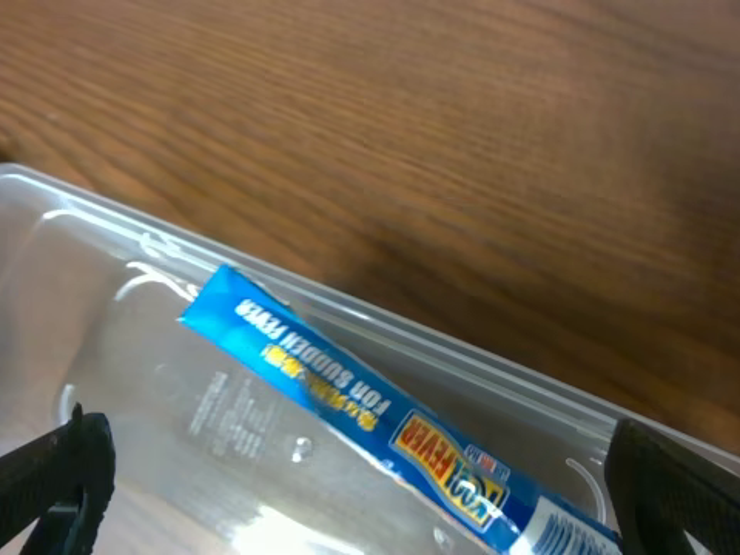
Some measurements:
Give the depth of the point at (507, 409) relative to the camera. Give it in centimeters. Round it. 24 centimeters.
At what distance from the camera does the point at (13, 121) appear? Give it in centimeters. Round it. 35 centimeters.
Which lies at a shorter distance from the camera: the point at (219, 307) or the point at (159, 460)? The point at (219, 307).
I'd like the distance from the camera to the point at (546, 521). Give it in centimeters. Round it. 14 centimeters.
Depth order question: does the point at (228, 276) come after the point at (110, 185) going away from the camera? No.
